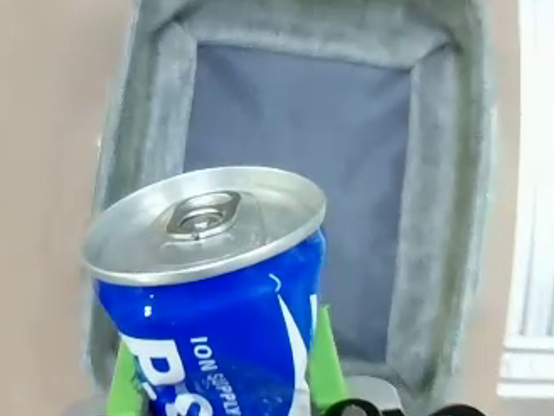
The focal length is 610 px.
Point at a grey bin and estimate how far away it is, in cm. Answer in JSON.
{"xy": [339, 69], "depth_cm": 42.0}
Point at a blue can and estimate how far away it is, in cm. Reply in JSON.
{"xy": [204, 261], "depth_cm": 11.6}
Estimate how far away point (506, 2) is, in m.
0.41
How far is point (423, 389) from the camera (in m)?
0.37
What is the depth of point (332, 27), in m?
0.41
